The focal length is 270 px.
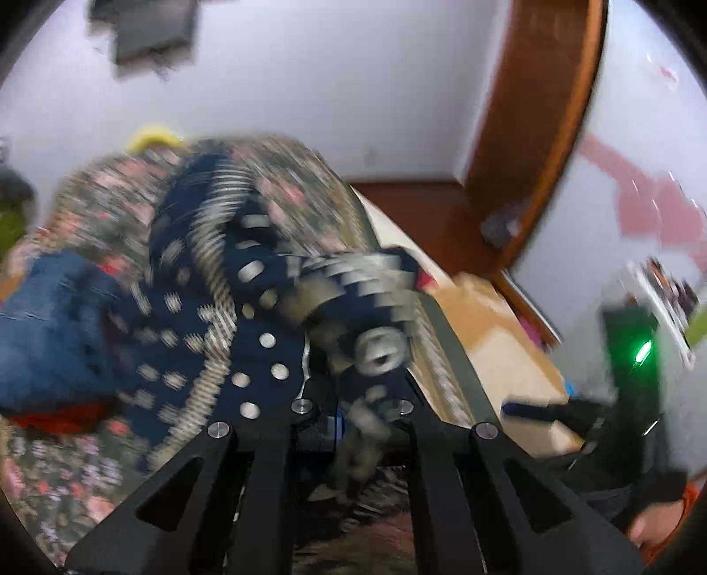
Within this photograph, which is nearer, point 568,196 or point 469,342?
point 469,342

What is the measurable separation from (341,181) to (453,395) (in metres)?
0.538

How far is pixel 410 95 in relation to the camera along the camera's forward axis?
4.466ft

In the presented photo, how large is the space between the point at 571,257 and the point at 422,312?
916mm

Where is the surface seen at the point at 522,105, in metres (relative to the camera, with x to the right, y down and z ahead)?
(1.120, -1.190, 1.244)

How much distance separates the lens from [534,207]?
886 millimetres

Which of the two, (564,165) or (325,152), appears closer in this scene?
(564,165)

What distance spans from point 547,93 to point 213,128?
194.9cm

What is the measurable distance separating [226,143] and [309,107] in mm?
839

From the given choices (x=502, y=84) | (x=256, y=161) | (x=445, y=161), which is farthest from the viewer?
(x=445, y=161)

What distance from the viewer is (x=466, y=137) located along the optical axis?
1.767 metres

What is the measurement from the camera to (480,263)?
138.8cm

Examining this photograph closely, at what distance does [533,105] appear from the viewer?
45.98 inches

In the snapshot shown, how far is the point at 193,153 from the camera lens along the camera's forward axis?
548 millimetres

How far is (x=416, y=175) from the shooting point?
1870 mm

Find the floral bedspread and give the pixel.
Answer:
(66,478)

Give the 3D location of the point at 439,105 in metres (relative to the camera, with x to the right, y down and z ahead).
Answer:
(0.586, -1.218, 1.491)

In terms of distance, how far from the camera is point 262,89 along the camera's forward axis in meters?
1.019
